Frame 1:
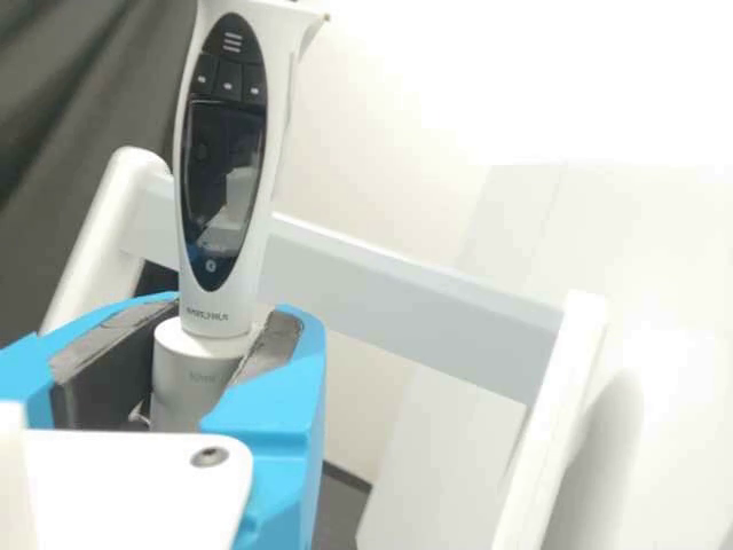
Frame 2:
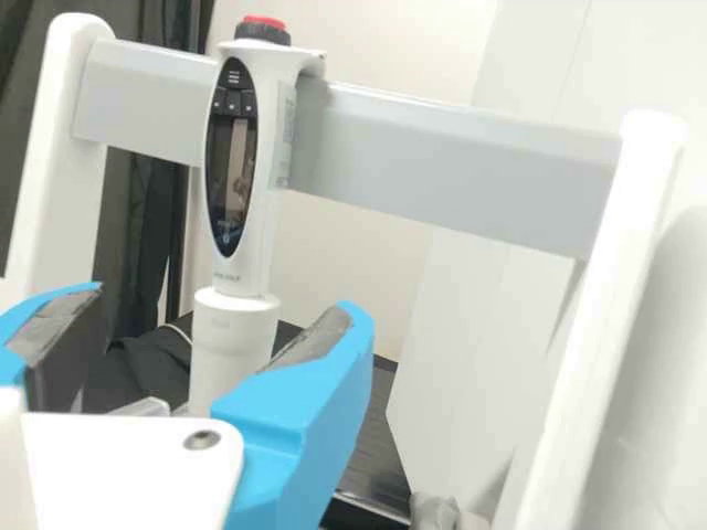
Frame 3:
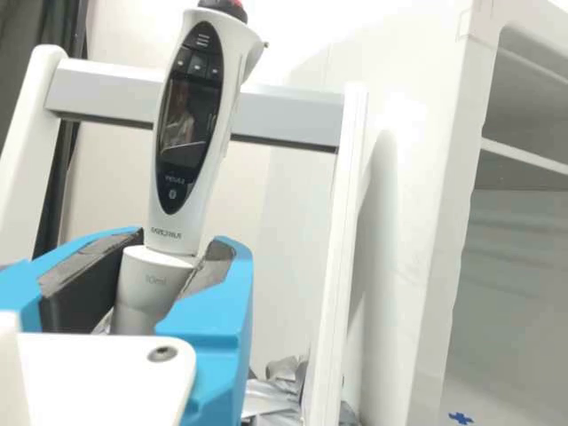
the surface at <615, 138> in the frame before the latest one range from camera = 0.189 meters.
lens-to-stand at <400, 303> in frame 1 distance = 0.262 meters.
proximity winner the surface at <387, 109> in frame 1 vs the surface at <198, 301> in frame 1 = The surface at <198, 301> in frame 1.
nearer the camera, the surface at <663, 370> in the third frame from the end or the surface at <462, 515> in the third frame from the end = The surface at <663, 370> in the third frame from the end.
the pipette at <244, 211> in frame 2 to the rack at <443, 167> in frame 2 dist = 0.084 meters.
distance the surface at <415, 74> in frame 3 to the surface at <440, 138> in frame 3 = 0.069 meters.
